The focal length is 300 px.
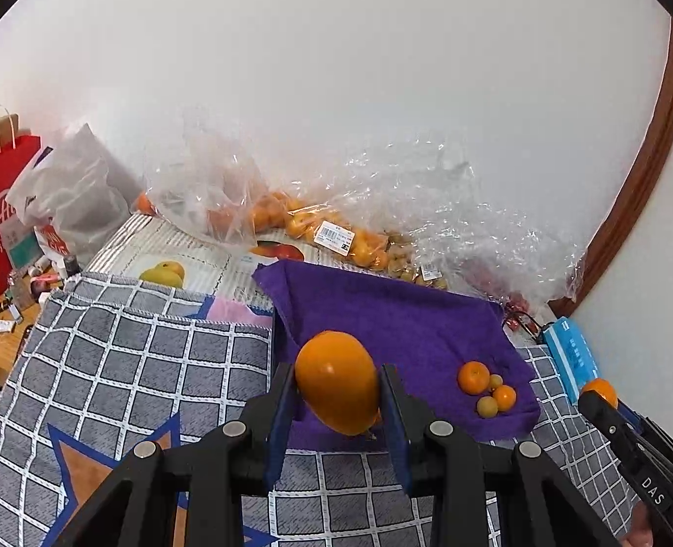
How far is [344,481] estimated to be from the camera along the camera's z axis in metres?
0.209

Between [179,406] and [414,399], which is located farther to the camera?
[179,406]

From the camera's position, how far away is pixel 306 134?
45.3cm

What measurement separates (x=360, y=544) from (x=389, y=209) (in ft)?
1.429

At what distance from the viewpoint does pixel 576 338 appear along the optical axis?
1.308ft

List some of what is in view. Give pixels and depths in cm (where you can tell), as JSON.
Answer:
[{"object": "grey bag", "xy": [71, 204]}, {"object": "purple towel", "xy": [391, 312], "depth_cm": 39.7}, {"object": "grey checked blanket", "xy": [145, 361], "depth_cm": 23.3}]

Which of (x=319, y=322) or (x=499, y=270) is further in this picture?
(x=499, y=270)

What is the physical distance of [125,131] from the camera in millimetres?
412

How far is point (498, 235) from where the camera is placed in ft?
1.340

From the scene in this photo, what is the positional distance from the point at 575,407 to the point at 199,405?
55.9 centimetres

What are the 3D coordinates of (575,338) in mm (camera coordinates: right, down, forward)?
(422, 105, 399)

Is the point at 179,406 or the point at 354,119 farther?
the point at 354,119

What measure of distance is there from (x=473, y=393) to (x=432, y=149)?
324mm

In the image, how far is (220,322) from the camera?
0.297 meters

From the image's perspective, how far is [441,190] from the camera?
468 millimetres

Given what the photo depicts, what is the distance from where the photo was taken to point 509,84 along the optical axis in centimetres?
38.5

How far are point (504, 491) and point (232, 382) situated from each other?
9.43 inches

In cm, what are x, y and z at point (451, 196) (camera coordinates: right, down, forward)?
(19.1, -13.1, 46.7)
